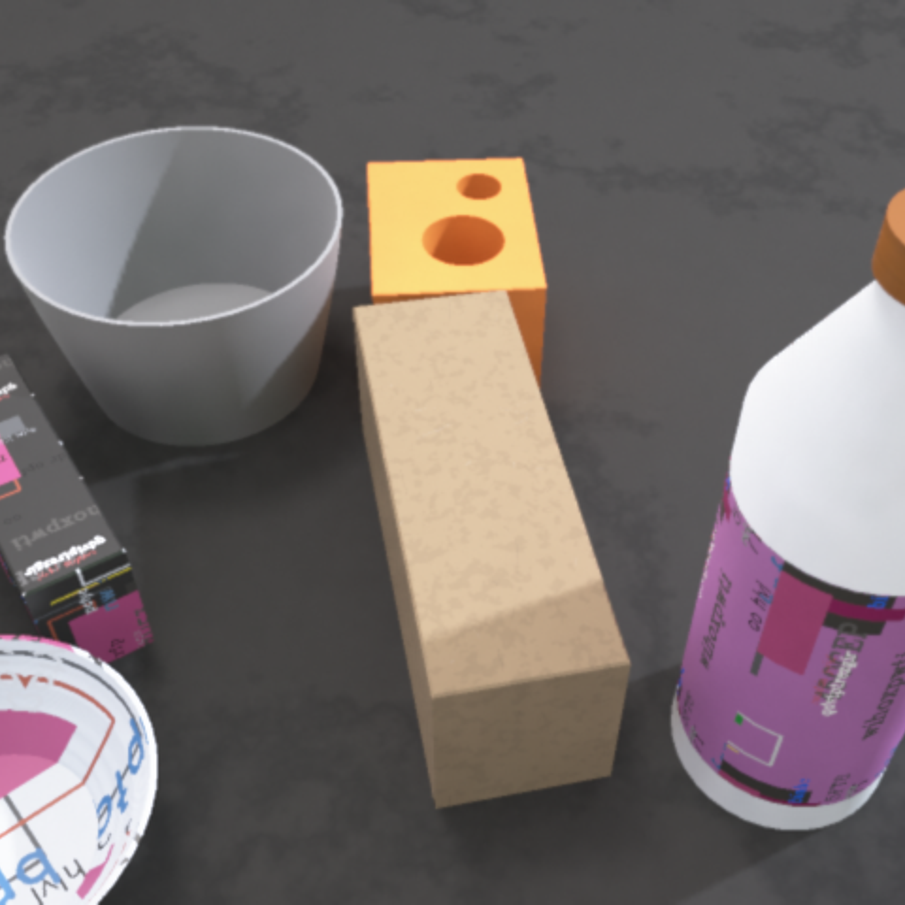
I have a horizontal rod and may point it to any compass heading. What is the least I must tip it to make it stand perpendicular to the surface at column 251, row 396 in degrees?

12°

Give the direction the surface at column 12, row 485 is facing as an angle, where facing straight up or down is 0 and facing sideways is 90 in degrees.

0°

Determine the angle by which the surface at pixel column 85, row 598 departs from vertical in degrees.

0°

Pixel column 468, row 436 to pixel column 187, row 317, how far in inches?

7.1 inches

